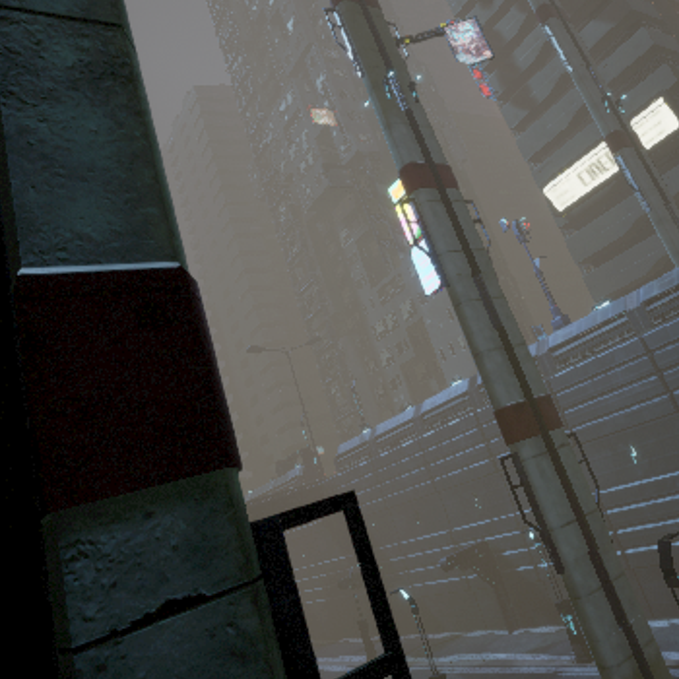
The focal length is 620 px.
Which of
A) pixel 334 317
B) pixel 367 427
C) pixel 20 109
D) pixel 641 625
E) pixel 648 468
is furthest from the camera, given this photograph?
pixel 334 317

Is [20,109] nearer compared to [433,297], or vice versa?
[20,109]

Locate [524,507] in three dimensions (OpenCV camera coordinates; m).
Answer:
(10.52, 9.19, 36.20)

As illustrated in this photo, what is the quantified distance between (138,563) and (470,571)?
40.7m

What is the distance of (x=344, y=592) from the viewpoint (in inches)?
2085

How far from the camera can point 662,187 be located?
101 feet

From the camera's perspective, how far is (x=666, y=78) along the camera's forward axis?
120 ft

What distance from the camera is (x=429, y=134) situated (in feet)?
74.6

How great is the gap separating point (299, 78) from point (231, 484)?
249 feet

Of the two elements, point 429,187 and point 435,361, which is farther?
point 435,361

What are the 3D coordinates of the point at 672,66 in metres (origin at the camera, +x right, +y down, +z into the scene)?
(20.93, -17.20, 36.54)

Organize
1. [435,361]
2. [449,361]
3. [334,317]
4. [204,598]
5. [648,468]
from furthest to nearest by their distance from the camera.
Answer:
[334,317]
[435,361]
[449,361]
[648,468]
[204,598]

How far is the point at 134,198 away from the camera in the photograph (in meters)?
3.44

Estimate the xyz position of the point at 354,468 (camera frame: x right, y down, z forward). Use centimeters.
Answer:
(121, 961, 4970)

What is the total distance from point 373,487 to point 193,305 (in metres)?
46.0

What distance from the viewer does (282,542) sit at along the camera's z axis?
3474 mm

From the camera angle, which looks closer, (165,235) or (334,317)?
(165,235)

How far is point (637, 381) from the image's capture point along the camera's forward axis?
29363mm

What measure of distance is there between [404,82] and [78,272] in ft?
75.0

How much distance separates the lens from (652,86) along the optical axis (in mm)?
37293

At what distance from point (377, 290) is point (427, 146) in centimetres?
4531

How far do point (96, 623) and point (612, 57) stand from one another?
45.9 meters

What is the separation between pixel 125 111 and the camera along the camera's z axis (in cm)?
363
